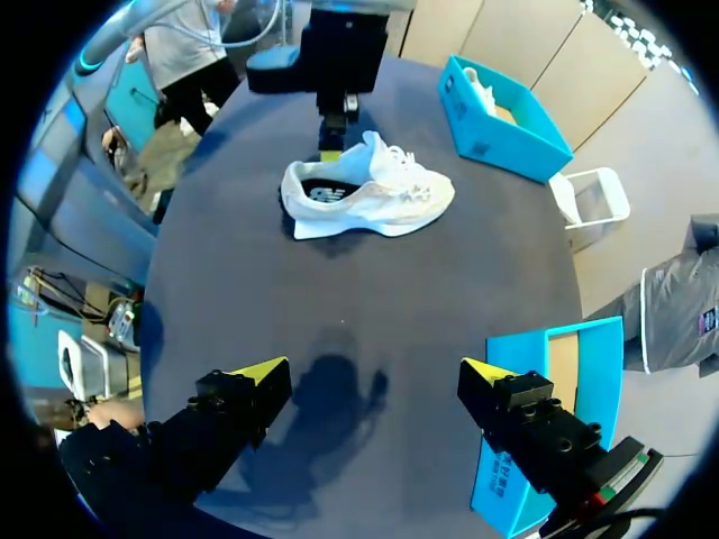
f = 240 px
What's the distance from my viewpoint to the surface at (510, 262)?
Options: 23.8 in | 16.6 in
16.6 in
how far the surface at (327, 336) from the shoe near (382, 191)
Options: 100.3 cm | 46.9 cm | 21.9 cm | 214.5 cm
21.9 cm
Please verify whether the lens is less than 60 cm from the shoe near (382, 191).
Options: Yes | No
Yes
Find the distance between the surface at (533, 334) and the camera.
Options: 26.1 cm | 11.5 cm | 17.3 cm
26.1 cm
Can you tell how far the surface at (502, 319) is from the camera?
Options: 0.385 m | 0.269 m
0.385 m
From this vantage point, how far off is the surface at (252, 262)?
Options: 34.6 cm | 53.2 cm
34.6 cm
